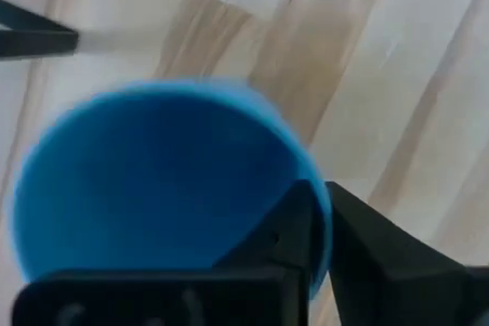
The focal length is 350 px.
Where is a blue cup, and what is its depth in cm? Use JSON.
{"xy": [159, 170], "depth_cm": 13.9}
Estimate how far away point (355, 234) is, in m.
0.070
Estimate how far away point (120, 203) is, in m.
0.121
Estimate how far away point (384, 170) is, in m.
0.194
